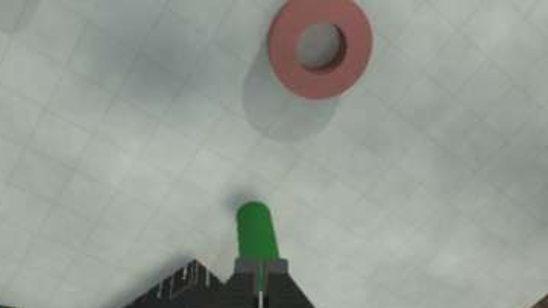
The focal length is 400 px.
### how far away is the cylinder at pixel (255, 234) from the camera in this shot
I'd say 10.8 in.

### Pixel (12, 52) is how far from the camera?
Around 9.7 in.

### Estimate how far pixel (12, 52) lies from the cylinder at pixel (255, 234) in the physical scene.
About 7.5 in, straight-line.

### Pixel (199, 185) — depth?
Close to 11.9 in.

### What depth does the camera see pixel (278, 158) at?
Its depth is about 11.9 in.

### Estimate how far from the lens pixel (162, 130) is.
Close to 11.0 in.

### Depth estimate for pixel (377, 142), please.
Approximately 12.0 in.

